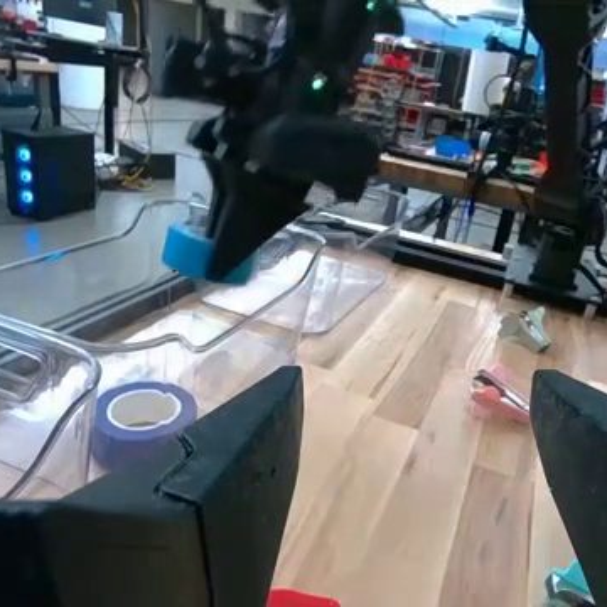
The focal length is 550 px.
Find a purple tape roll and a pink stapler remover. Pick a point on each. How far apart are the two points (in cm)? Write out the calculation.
Purple tape roll: at (149, 410), depth ≈ 33.8 cm
Pink stapler remover: at (499, 402), depth ≈ 45.8 cm
Difference in the image plane ≈ 24.6 cm
Depth difference = 45.8 − 33.8 = 12.0 cm
Total distance = √(difference in the image plane² + depth difference²) = √(24.6² + 12.0²) = 27.4 cm
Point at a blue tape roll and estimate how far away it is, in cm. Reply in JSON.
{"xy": [189, 247], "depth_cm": 34.6}
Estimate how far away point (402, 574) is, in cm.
29.0
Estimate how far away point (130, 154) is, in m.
4.602
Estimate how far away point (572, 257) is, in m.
0.718
